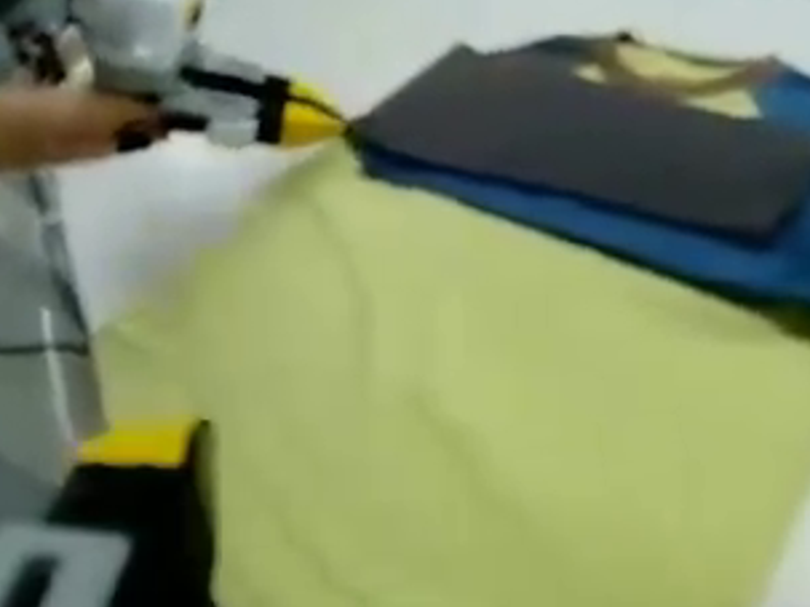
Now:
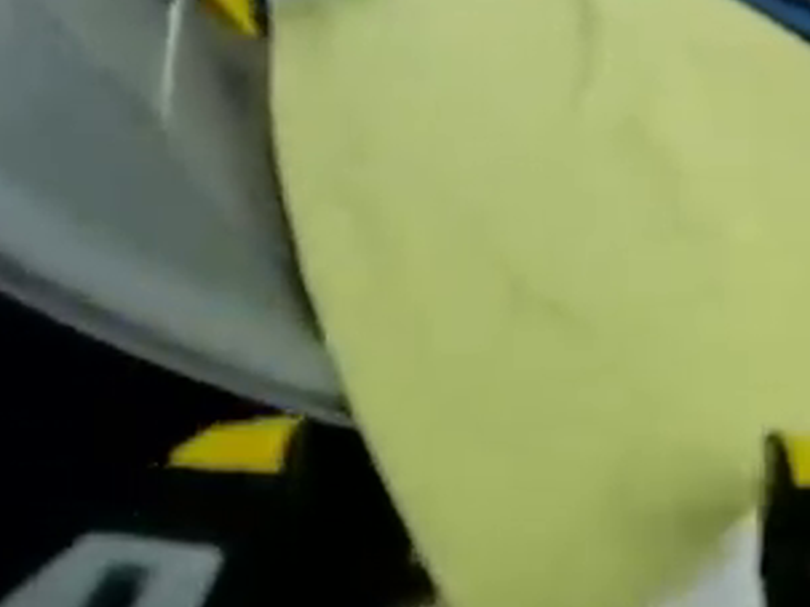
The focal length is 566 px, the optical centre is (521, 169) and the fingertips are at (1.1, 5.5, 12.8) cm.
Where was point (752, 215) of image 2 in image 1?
[554, 475]
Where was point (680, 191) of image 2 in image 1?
[479, 473]
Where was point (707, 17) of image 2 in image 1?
[472, 247]
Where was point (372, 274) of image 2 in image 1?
out of view
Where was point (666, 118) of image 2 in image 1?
[450, 394]
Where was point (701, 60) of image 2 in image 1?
[471, 310]
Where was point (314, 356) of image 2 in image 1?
out of view
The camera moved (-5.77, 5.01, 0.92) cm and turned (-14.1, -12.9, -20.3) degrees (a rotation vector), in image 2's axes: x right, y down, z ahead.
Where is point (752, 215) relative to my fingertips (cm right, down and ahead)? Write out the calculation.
Same point in image 1: (554, 475)
Lens distortion: too large to triangulate
Estimated depth ≈ 18.5 cm
Right of the camera ≈ 8.0 cm
Down from the camera ≈ 1.6 cm
From the fingertips = (right, down, depth) - fingertips = (8.0, 1.6, 18.5) - (1.1, 5.5, 12.8) = (6.9, -3.9, 5.7) cm
Between the fingers? no
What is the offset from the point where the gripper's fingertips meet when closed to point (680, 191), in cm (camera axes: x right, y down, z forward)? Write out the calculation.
Same point in image 1: (479, 473)
Lens distortion: too large to triangulate
Estimated depth ≈ 19.7 cm
Right of the camera ≈ 5.7 cm
Down from the camera ≈ 0.8 cm
From the fingertips = (right, down, depth) - fingertips = (5.7, 0.8, 19.7) - (1.1, 5.5, 12.8) = (4.6, -4.7, 6.9) cm
Between the fingers? no
